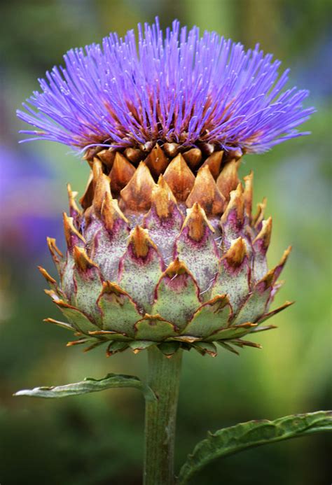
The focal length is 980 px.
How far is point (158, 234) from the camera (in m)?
0.338
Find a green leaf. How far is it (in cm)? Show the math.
Pixel: (90, 388)
Opposite edges: (14, 395), (148, 386)
Size in pixels = sqrt((148 - 14)^2 + (395 - 386)^2) = 134 px
Real size: about 4.5 cm
Distance from the camera = focal length * real size / size in pixels = 980 * 4.5 / 134 = 32.9 cm
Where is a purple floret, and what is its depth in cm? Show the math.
Pixel: (167, 94)
Opposite edges: (17, 111), (307, 94)
Size in pixels = sqrt((307 - 17)^2 + (111 - 94)^2) = 290 px
Real size: about 10.4 cm
Distance from the camera = focal length * real size / size in pixels = 980 * 10.4 / 290 = 35.1 cm
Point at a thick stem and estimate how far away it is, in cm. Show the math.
Pixel: (162, 417)
Opposite edges: (157, 484), (159, 350)
Size in pixels = sqrt((159 - 157)^2 + (484 - 350)^2) = 134 px
Real size: about 4.8 cm
Distance from the camera = focal length * real size / size in pixels = 980 * 4.8 / 134 = 35.1 cm
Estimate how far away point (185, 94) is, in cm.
34.6
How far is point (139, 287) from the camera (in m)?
0.329
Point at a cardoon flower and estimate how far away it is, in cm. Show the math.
Pixel: (167, 188)
Opposite edges: (164, 350), (175, 23)
Size in pixels = sqrt((175 - 164)^2 + (350 - 23)^2) = 327 px
Real size: about 11.6 cm
Distance from the camera = focal length * real size / size in pixels = 980 * 11.6 / 327 = 34.8 cm
